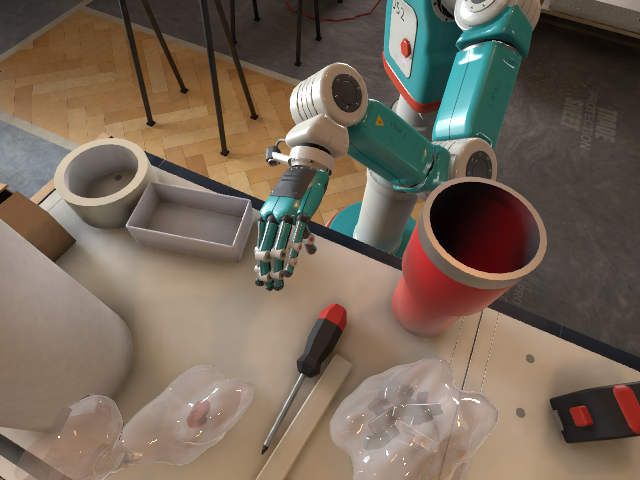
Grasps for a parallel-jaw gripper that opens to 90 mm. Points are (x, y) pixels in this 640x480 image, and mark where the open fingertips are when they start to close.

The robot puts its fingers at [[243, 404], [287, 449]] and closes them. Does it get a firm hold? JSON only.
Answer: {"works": false, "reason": "off_balance"}

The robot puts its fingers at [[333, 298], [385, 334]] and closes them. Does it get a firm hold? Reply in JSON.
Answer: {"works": false, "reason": "slips"}

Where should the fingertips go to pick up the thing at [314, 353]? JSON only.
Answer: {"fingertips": [[284, 365], [325, 386]]}

